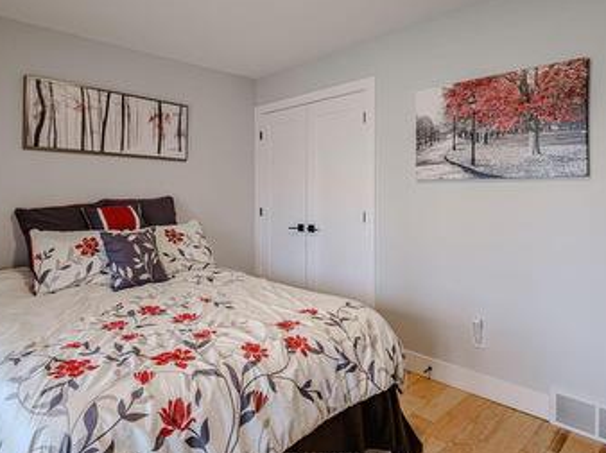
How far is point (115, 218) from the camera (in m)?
2.62
